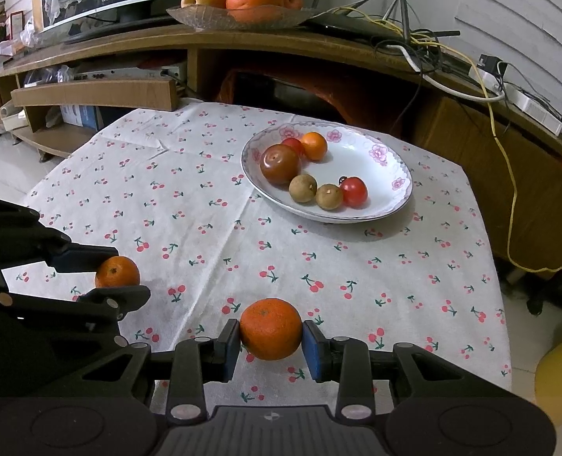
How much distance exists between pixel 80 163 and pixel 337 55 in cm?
38.9

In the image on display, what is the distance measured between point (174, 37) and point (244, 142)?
0.223 metres

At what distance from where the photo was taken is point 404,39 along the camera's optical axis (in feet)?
1.417

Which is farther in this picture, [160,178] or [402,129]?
[402,129]

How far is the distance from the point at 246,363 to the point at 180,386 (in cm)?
12.7

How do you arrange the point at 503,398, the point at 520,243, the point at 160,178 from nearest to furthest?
the point at 503,398
the point at 160,178
the point at 520,243

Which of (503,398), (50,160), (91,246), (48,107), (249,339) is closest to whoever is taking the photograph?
(503,398)

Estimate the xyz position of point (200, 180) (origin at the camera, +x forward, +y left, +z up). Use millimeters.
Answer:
(316, 90, 55)

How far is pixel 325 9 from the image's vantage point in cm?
60.5

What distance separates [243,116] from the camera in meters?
0.432

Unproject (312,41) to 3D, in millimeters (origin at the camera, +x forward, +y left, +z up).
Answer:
(353, -46, 268)

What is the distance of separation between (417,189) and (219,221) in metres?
0.239

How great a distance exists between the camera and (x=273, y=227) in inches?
10.68

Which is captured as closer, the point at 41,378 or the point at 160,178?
the point at 41,378

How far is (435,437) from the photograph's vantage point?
0.127ft

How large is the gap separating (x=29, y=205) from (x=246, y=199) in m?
0.280

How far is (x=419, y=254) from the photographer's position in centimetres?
25.8

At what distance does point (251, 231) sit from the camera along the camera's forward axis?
26.7 cm

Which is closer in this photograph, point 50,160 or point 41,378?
point 41,378

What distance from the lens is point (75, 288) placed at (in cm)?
20.3

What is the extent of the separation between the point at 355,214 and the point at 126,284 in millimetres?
211

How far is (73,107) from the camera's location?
652 millimetres

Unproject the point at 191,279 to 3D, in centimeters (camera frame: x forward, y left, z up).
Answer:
(22.4, 7.2, -4.1)
